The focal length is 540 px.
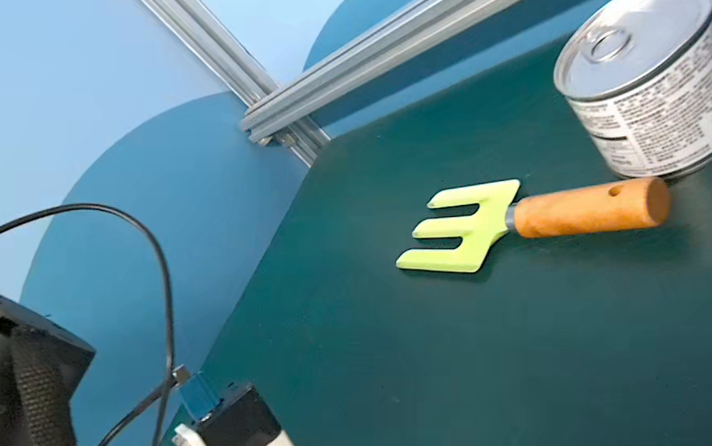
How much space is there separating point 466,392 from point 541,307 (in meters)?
0.061

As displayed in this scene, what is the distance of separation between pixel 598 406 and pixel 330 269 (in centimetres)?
29.7

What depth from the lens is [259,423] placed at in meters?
0.199

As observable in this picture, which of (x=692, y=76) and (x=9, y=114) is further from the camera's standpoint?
(x=9, y=114)

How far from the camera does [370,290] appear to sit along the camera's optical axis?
1.427ft

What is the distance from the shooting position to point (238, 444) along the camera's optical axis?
7.66 inches

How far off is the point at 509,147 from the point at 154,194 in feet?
1.229

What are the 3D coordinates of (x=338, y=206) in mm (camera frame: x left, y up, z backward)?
(19, 14, -581)

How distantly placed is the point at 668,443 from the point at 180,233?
0.504 meters

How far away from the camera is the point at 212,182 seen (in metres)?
0.629

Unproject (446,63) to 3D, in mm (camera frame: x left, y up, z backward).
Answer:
(-87, 142, -553)

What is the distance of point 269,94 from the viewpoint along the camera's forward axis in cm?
68.1

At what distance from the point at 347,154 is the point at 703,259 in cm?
44.6

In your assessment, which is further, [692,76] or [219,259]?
[219,259]

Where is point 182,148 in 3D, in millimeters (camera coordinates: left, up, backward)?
(198, 77, -614)

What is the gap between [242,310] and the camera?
594 mm

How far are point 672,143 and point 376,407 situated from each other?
0.215 metres

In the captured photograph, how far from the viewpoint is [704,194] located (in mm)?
281

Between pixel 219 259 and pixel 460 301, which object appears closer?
pixel 460 301

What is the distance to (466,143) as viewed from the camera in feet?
1.555

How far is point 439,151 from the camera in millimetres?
500

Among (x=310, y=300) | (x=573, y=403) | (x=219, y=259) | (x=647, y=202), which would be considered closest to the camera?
(x=573, y=403)

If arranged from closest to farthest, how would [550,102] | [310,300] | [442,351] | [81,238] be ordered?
[442,351] → [550,102] → [310,300] → [81,238]
